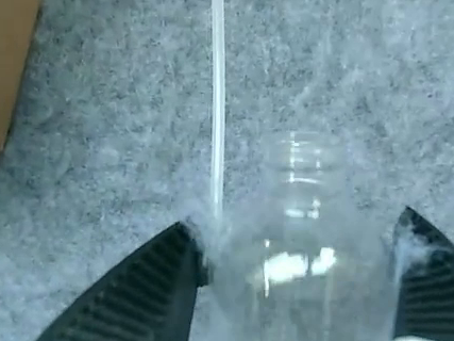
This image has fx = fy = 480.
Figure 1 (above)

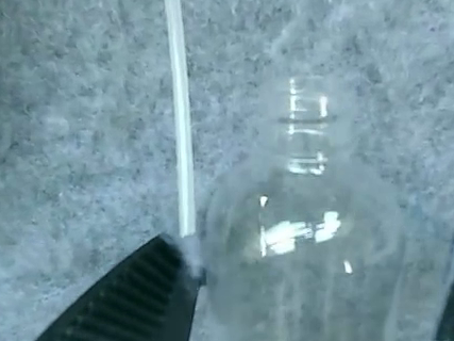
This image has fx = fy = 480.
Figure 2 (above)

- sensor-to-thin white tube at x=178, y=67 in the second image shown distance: 11 cm
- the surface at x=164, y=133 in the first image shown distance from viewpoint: 14 cm
